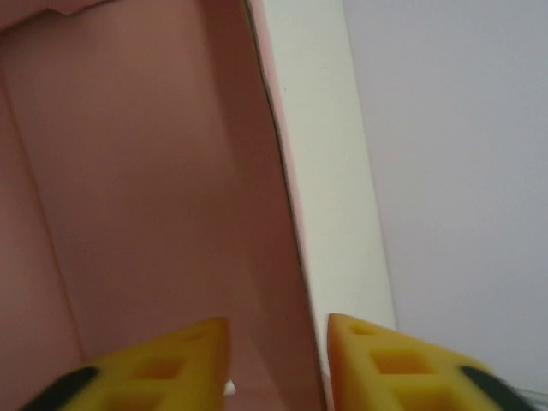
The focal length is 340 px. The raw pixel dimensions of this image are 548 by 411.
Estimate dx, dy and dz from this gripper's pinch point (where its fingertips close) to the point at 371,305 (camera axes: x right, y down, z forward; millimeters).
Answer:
(143, 116, 411)

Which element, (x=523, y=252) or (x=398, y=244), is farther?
(x=398, y=244)

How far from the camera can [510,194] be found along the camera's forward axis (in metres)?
0.423

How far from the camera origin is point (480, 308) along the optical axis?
0.512 meters

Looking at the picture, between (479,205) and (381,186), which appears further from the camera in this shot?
(381,186)

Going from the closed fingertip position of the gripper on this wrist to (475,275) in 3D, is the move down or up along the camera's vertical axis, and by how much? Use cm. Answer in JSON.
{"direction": "down", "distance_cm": 7.0}

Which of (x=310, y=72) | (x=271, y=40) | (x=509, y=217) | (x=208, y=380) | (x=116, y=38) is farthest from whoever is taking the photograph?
(x=509, y=217)

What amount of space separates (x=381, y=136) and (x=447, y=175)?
107 mm

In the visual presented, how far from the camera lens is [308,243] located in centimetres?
34.0

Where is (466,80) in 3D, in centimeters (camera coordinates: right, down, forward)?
(23.1, -15.2, 40.2)

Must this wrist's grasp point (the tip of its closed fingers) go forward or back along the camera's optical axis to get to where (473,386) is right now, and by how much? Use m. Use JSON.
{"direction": "back", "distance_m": 0.036}

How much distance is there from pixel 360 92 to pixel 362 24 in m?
0.088

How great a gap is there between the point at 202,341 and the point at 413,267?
1.771 feet

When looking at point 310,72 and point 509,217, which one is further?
point 509,217

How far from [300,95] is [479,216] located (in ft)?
1.011

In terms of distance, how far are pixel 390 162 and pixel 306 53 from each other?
0.228 meters

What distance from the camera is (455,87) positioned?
1.353ft

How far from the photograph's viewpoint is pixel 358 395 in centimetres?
5.7

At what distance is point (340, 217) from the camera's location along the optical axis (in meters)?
0.414

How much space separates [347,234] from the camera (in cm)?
43.2

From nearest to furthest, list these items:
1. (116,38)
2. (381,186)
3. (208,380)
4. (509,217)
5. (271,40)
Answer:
(208,380) < (116,38) < (271,40) < (509,217) < (381,186)

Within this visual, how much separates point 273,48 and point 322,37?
0.406 feet

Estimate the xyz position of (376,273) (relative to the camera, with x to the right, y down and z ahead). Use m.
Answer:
(0.160, 0.110, 0.532)

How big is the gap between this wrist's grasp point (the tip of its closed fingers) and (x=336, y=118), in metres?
0.359

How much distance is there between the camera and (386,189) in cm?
52.4

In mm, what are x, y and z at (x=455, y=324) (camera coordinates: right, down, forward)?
(300, 200, 552)

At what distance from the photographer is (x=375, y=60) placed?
0.454 metres
